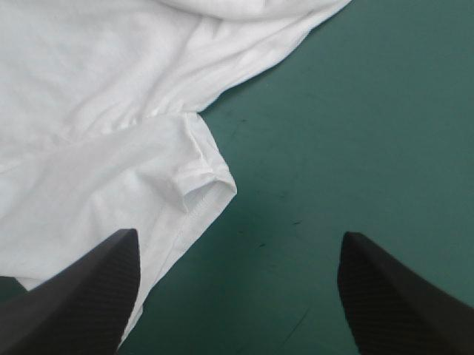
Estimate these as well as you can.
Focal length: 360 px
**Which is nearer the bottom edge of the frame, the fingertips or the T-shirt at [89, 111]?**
the fingertips

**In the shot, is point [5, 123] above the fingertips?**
yes

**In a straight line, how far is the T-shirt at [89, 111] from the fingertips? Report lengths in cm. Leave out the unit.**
20.4

